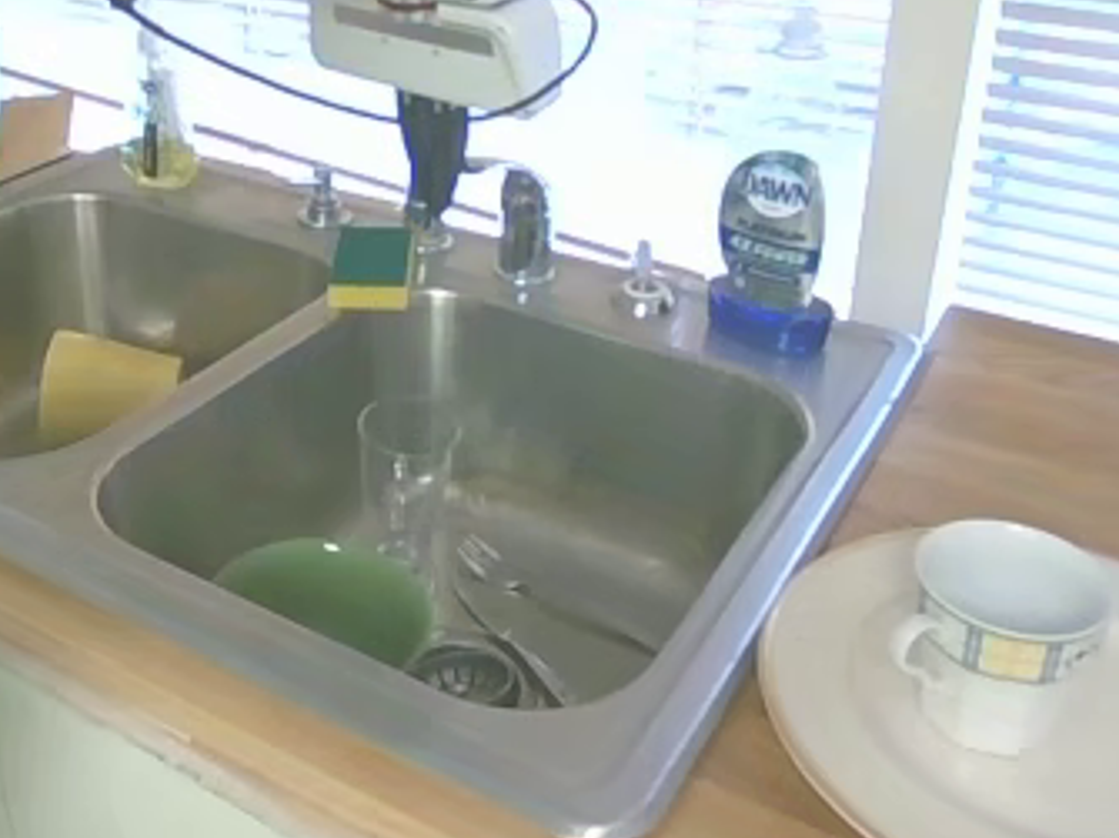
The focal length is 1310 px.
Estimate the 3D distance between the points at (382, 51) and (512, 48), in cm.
12.0
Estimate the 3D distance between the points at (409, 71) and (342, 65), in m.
0.065
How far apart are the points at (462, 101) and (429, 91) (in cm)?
2.9
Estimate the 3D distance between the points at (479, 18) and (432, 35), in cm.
5.7
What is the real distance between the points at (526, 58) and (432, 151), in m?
0.126
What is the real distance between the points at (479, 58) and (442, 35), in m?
0.033
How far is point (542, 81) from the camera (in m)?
0.809
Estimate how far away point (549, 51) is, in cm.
80.8
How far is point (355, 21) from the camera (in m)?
0.888
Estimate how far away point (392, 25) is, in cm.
86.4
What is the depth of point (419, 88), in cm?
86.9
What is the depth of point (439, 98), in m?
0.861
